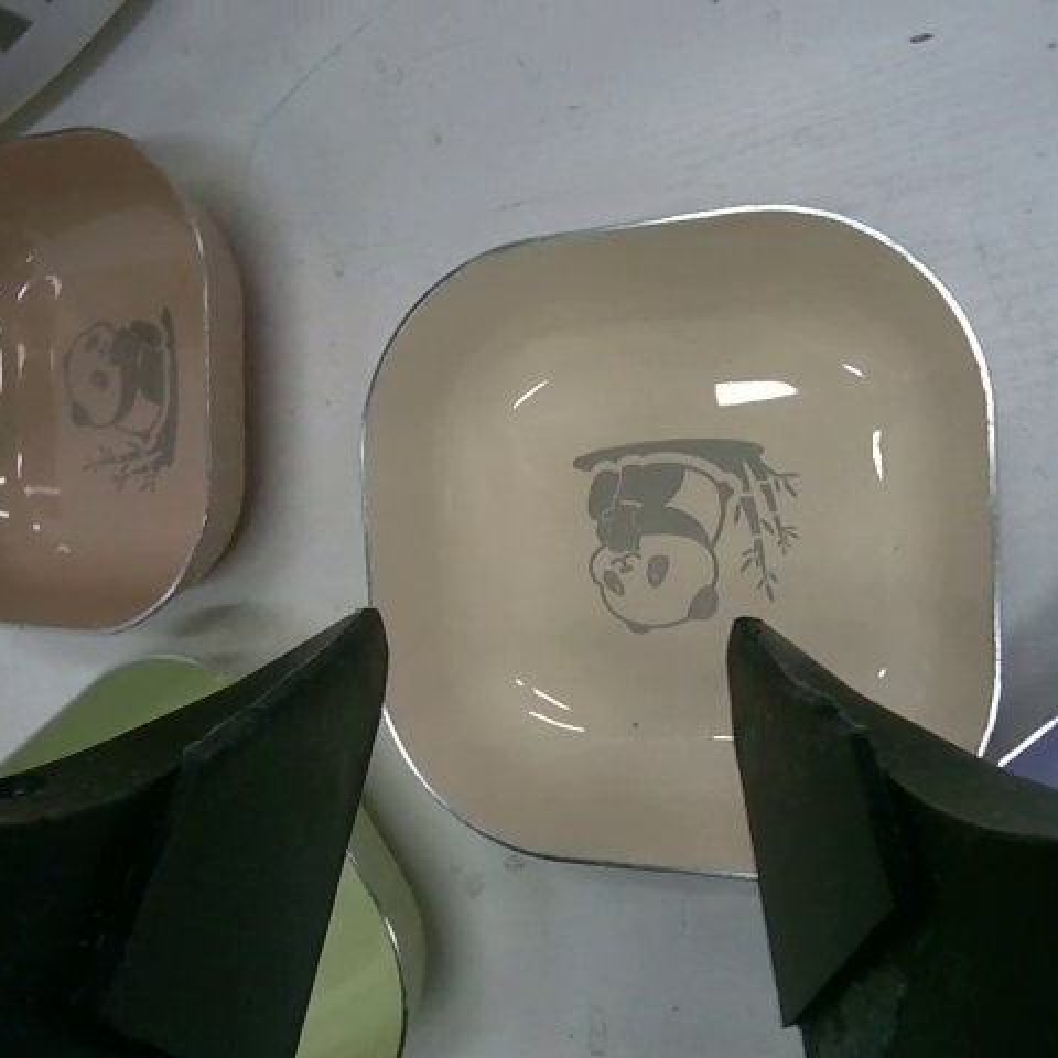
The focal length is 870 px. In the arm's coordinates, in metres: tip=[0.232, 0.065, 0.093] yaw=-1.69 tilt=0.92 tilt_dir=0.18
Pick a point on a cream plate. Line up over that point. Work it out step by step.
Cream plate: at (679, 554)
Going straight down, the gripper lands at: (676, 599)
Gap right in the image ≈ 0.001 m
Gap up in the image ≈ 0.012 m
Image right, in the arm's axes = (cos(yaw), sin(yaw)) = (cos(-1.69), sin(-1.69)) = (-0.119, -0.993)
Image up, in the arm's axes = (-sin(yaw), cos(yaw)) = (0.993, -0.119)
Move = gap right × image right + gap up × image up = 0.001 × (-0.119, -0.993) + 0.012 × (0.993, -0.119) = (0.012, -0.002) m
New position = tip + move = (0.232, 0.065) + (0.012, -0.002) = (0.244, 0.063) m
Length of the move = √(0.012² + (-0.002)²) = 0.012 m
Already lined up (within 0.02 m)? 0.012 < 0.02, so yes
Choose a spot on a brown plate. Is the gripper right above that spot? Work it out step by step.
Brown plate: at (51, 375)
Going straight down, the gripper lands at: (676, 599)
Gap right in the image ≈ -0.219 m
Gap up in the image ≈ 0.067 m
Image right, in the arm's axes = (cos(yaw), sin(yaw)) = (cos(-1.69), sin(-1.69)) = (-0.119, -0.993)
Image up, in the arm's axes = (-sin(yaw), cos(yaw)) = (0.993, -0.119)
Move = gap right × image right + gap up × image up = -0.219 × (-0.119, -0.993) + 0.067 × (0.993, -0.119) = (0.093, 0.209) m
New position = tip + move = (0.232, 0.065) + (0.093, 0.209) = (0.325, 0.274) m
Length of the move = √(0.093² + 0.209²) = 0.229 m
Lined up (within 0.02 m)? 0.229 ≥ 0.02, so no
